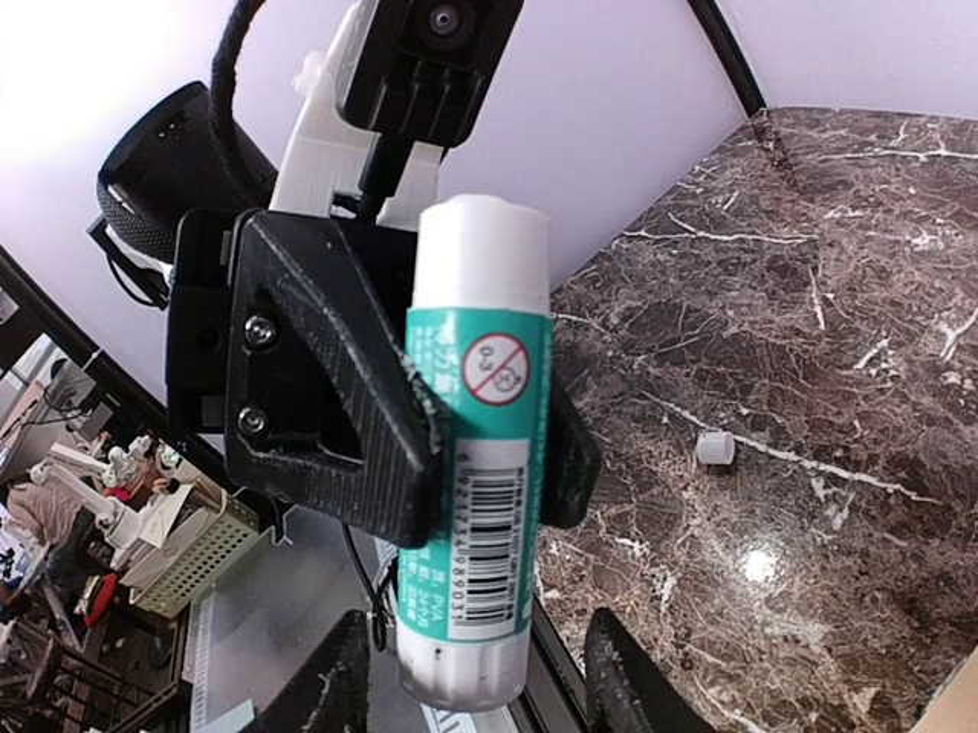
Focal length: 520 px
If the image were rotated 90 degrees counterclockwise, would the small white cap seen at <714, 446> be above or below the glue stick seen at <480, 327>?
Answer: above
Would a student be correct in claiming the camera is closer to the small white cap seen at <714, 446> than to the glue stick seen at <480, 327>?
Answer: no
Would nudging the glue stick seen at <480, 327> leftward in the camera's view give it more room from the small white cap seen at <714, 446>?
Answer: yes
